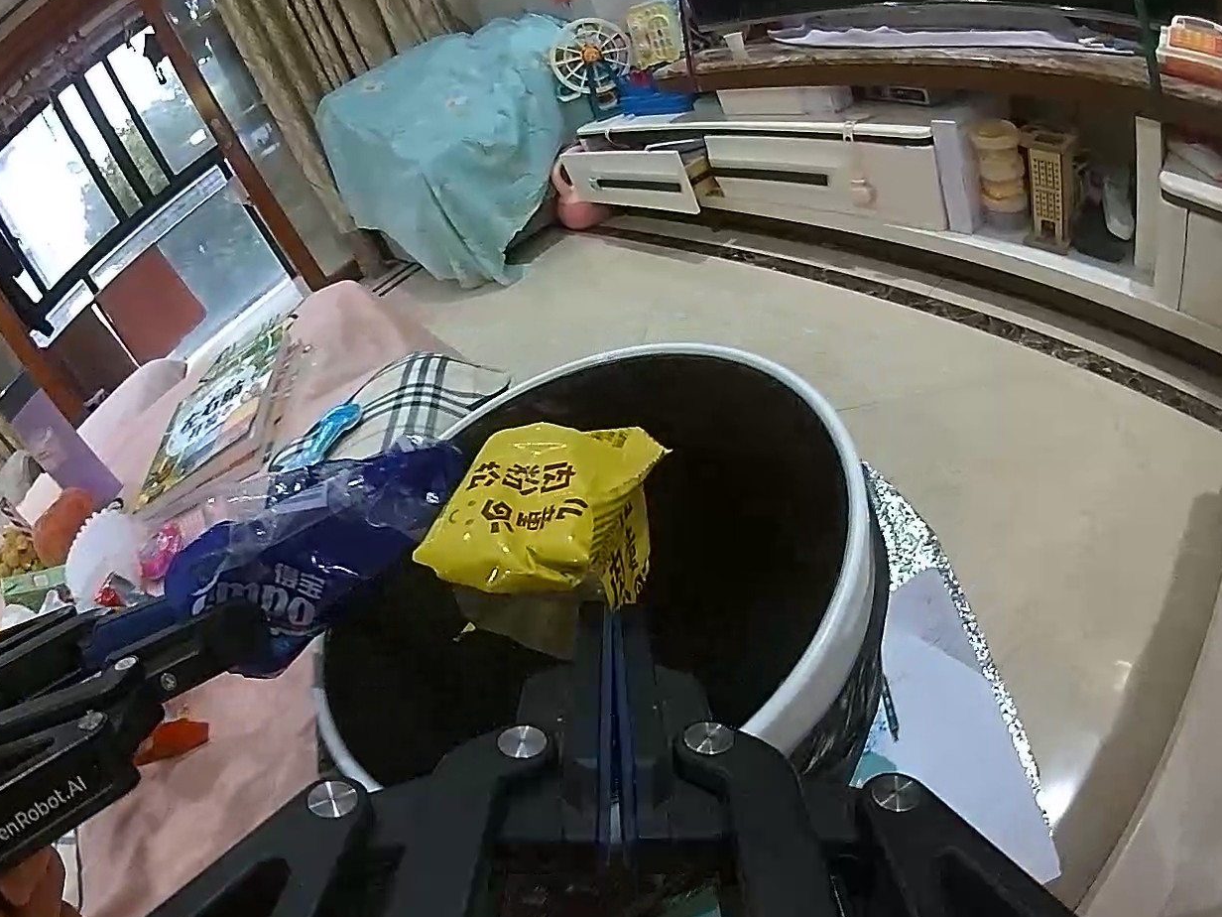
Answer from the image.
[request] From the camera's viewpoint, would 'go left of the blue wrapper' be a good hint for finding the yellow snack packet at (549, 515)?
[reply] no
[request] With pixel x growing to the right, is the x of the yellow snack packet at (549, 515) minus the x of the blue wrapper negative or positive?
[reply] positive
